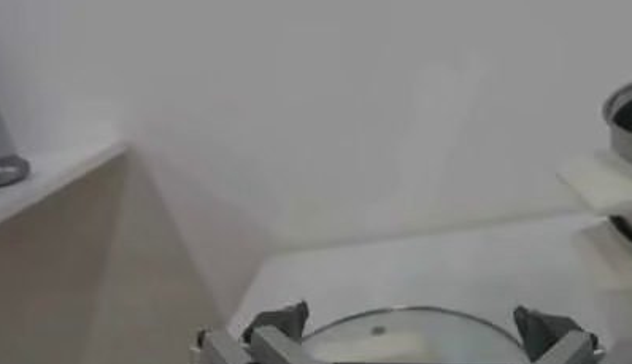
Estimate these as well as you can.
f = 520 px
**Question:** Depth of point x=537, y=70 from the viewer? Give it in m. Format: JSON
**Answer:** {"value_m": 0.613}

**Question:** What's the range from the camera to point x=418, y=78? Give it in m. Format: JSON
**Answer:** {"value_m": 0.652}

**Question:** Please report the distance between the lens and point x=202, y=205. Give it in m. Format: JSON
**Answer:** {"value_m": 0.786}

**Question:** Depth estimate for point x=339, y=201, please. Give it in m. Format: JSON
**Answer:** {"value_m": 0.733}

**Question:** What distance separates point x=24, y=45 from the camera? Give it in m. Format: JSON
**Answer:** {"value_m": 0.762}

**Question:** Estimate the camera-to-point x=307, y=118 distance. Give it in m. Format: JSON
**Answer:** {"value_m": 0.703}

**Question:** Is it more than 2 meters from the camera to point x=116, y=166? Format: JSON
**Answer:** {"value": false}

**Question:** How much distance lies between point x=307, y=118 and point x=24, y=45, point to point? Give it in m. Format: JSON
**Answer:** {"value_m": 0.394}

